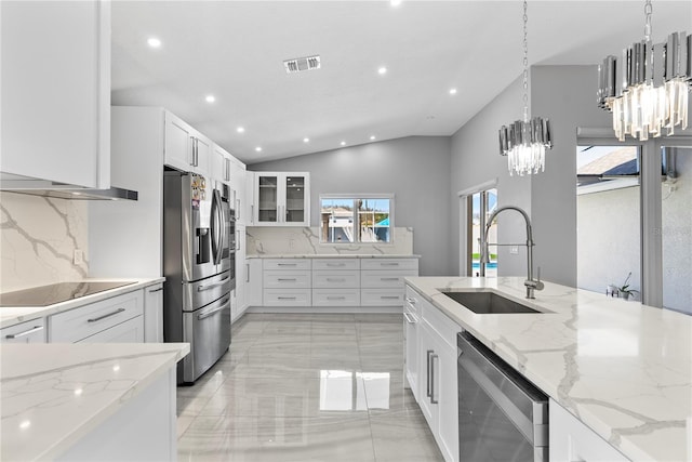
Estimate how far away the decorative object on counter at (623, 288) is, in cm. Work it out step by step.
Edge pixels: (605, 293), (632, 276)
Physical size: about 32.7 cm
Size in pixels = sqrt((632 - 605)^2 + (293 - 276)^2) = 32 px
Focal length: about 360 px
Distance from the camera = focal length * physical size / size in pixels = 360 * 32.7 / 32 = 367.9 cm
